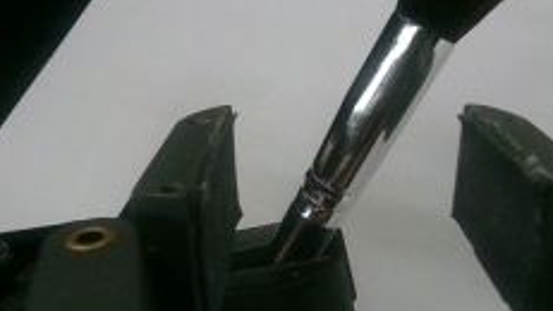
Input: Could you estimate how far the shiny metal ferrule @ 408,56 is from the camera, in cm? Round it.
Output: 10 cm.
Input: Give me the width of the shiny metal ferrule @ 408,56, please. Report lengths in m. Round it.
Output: 0.01 m.
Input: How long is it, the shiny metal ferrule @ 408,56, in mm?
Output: 57 mm.
